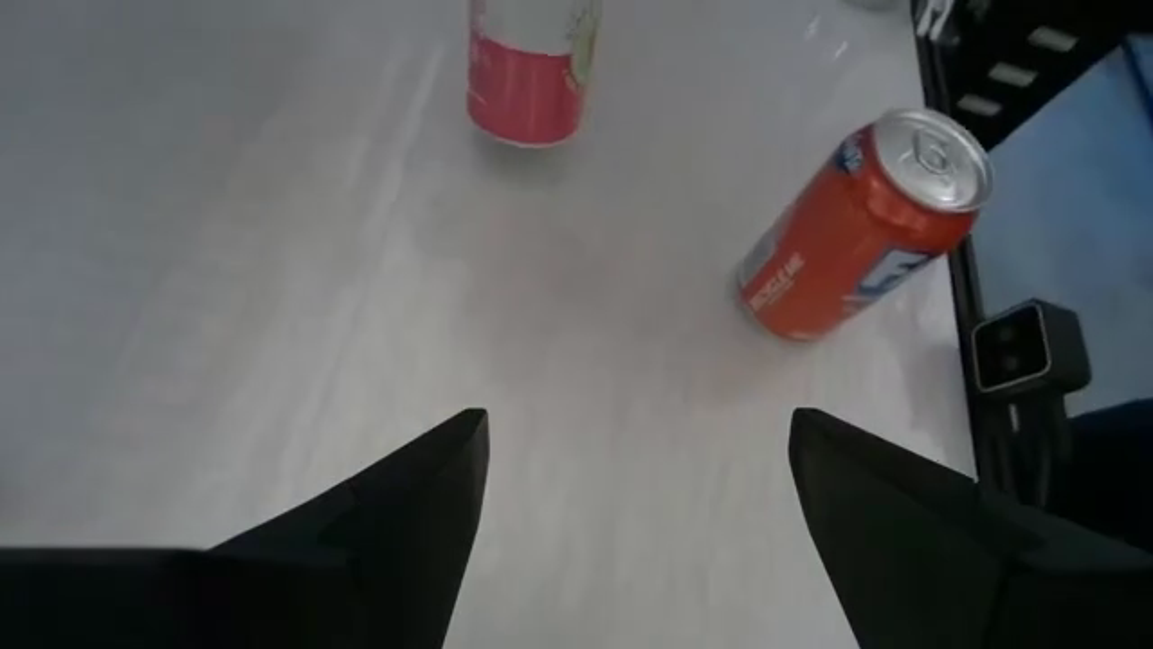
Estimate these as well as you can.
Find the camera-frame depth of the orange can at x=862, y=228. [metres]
0.244m

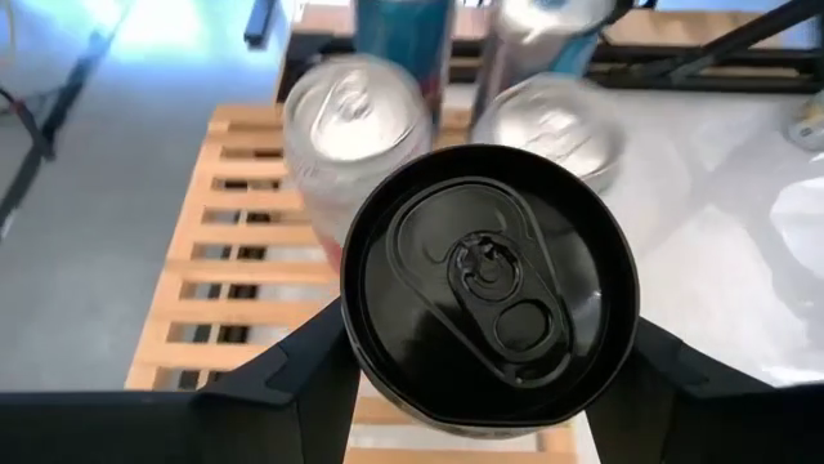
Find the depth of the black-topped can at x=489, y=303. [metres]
0.074m

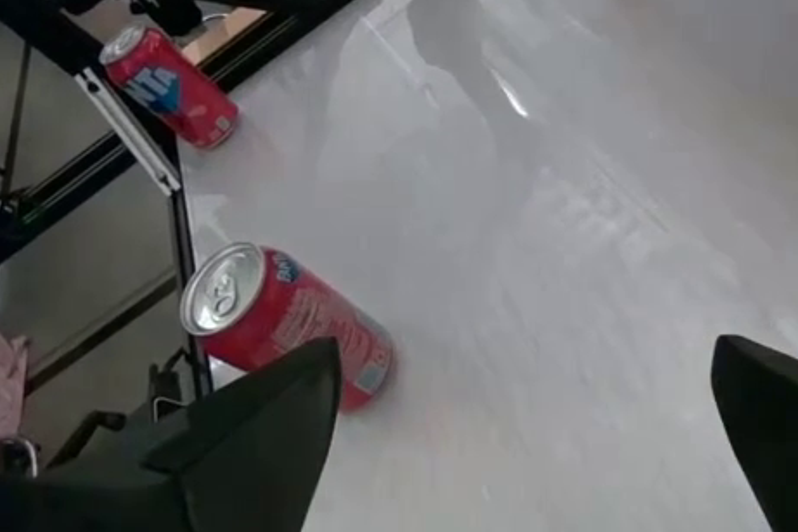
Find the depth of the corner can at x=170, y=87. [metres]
0.548m

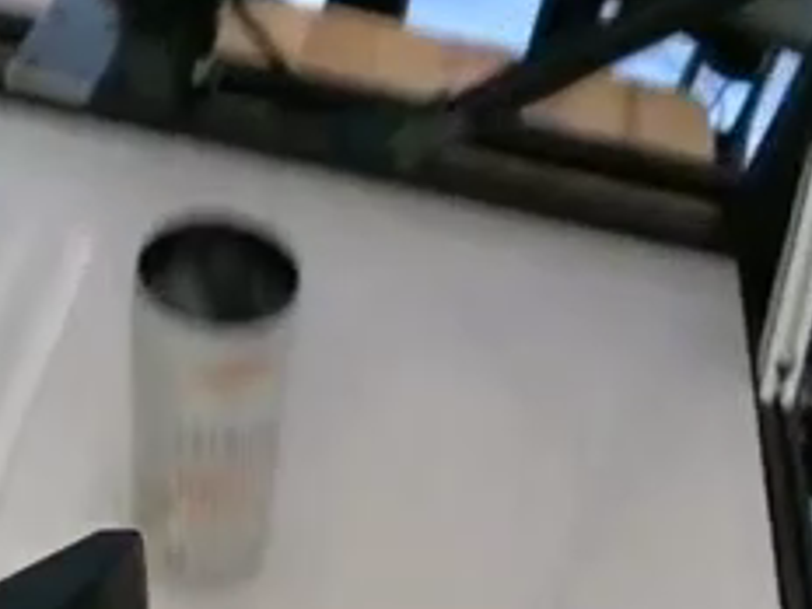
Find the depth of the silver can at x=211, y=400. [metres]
0.386m

